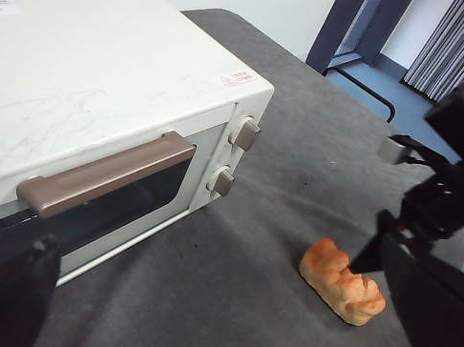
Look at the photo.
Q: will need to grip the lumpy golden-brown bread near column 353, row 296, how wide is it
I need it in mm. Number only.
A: 48
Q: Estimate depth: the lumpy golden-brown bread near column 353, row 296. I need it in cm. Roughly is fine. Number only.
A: 49
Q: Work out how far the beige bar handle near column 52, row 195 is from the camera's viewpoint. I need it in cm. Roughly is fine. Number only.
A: 27
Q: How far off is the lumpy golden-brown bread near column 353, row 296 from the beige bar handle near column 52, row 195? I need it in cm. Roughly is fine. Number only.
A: 36
